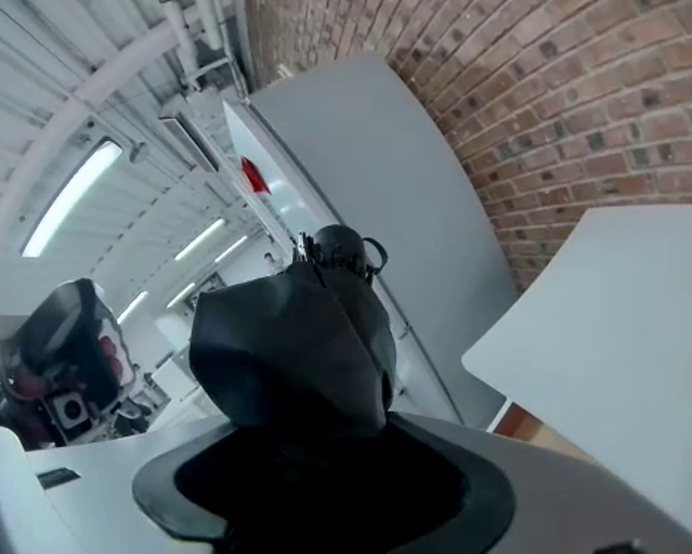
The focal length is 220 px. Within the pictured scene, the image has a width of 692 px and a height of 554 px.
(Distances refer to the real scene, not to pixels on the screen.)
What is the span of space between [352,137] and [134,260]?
4152 millimetres

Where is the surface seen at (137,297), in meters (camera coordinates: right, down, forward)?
(-4.207, 0.317, 3.411)

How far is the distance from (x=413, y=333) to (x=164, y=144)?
2887 millimetres

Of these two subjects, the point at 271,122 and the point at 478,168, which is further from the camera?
the point at 478,168

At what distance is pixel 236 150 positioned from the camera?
74.0 centimetres

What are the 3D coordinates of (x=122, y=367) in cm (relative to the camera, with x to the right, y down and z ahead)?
(-21.1, 8.1, 14.0)

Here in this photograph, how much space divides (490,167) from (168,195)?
346.3 centimetres

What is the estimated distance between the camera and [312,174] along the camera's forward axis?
58.1 cm

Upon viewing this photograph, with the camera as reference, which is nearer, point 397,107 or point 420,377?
point 397,107

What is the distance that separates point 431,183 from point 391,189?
15.2cm

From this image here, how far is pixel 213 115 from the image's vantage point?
65.32 inches

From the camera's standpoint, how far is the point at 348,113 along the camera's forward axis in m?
0.603

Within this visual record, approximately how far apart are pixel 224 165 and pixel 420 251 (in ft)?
3.464

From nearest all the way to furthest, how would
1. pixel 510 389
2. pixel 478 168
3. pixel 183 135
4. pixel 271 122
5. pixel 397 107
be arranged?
pixel 510 389 < pixel 271 122 < pixel 397 107 < pixel 478 168 < pixel 183 135

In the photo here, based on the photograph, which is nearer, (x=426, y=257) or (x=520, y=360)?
(x=520, y=360)

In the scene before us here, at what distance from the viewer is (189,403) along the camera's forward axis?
1.054 metres

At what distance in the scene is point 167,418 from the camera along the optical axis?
3.528 feet

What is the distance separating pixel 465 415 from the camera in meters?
0.802

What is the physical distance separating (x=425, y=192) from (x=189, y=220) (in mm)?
4053

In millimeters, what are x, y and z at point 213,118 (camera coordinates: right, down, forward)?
(-1192, -1540, 1686)

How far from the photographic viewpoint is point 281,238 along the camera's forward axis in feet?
3.568

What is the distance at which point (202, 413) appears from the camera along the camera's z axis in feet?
3.481

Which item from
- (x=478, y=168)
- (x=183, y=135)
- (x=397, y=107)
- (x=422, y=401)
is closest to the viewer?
(x=397, y=107)
